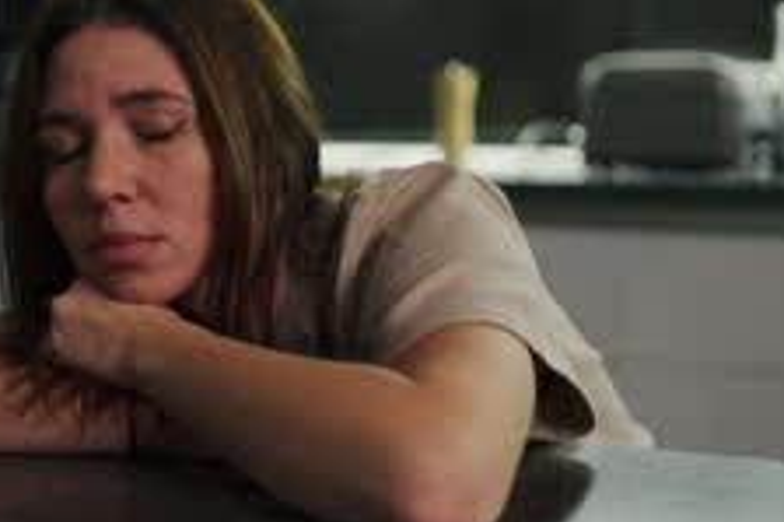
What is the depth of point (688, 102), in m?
2.31
